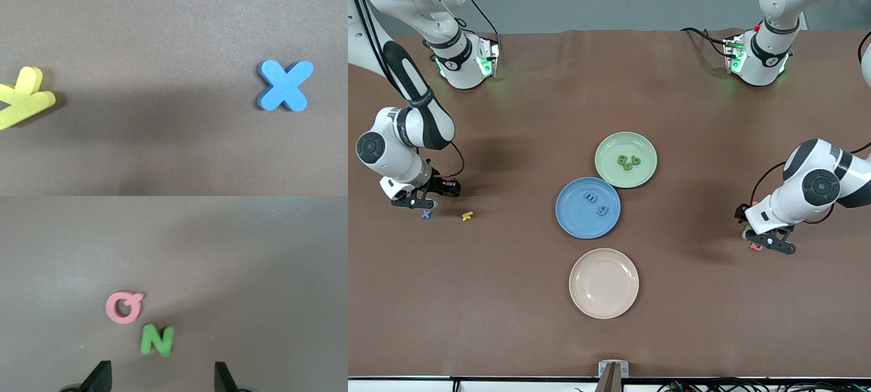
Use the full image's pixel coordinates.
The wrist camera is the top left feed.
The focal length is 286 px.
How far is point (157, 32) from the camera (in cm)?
14.0
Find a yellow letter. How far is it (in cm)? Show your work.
Position in the image: (21, 98)
Edge pixels: (9, 84), (26, 119)
Apparent span = √((26 - 9)² + (119 - 84)²) = 39 px
True span ≈ 1.9 cm
Distance = focal length × true span / apparent span = 286 × 1.9 / 39 = 13.9 cm
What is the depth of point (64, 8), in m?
0.14
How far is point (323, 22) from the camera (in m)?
0.14
